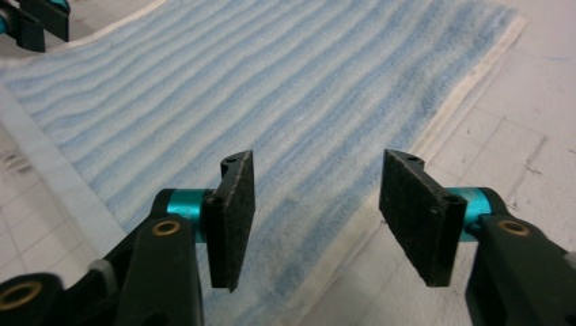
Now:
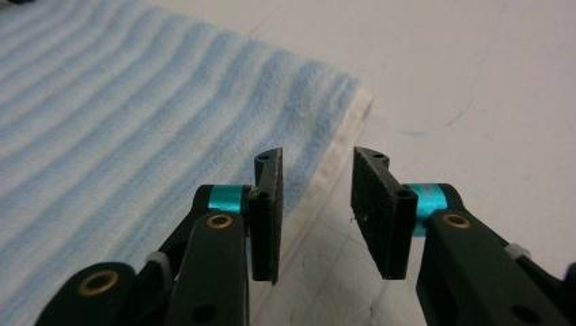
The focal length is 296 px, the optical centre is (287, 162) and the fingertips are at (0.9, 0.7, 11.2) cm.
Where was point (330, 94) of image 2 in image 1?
[482, 30]
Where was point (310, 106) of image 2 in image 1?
[456, 47]
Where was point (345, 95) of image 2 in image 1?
[494, 33]
